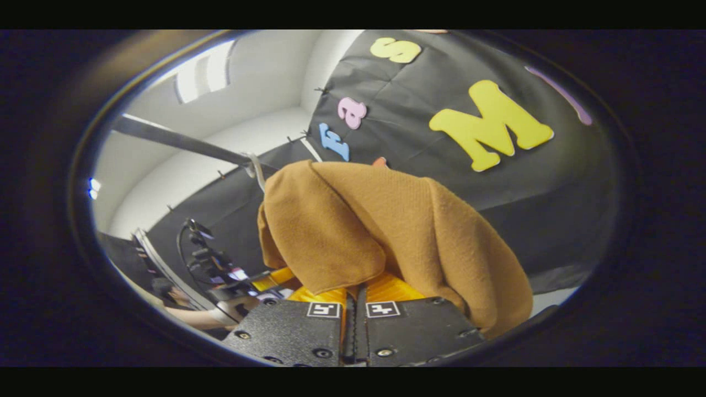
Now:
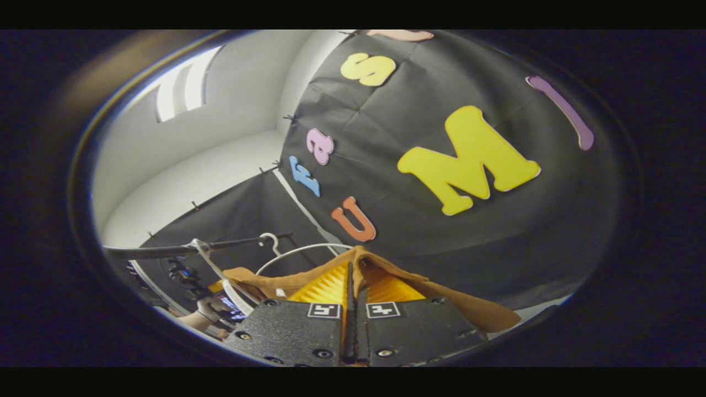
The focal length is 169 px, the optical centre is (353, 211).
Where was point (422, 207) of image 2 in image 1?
[451, 166]
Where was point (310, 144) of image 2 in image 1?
[341, 111]
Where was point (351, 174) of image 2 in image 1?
[384, 135]
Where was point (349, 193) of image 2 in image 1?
[380, 154]
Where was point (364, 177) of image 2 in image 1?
[396, 138]
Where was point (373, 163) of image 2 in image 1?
[405, 124]
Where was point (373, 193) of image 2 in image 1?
[403, 153]
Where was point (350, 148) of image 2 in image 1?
[383, 112]
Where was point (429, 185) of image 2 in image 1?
[459, 141]
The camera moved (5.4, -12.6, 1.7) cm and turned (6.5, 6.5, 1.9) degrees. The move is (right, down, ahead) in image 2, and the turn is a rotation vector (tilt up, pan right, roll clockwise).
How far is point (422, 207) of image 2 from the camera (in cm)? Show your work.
Same point in image 1: (451, 166)
Lens distortion: too large to triangulate
Estimated depth ≈ 56.6 cm
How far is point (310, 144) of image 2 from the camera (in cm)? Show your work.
Same point in image 1: (341, 111)
Lens distortion: too large to triangulate
Estimated depth ≈ 69.4 cm
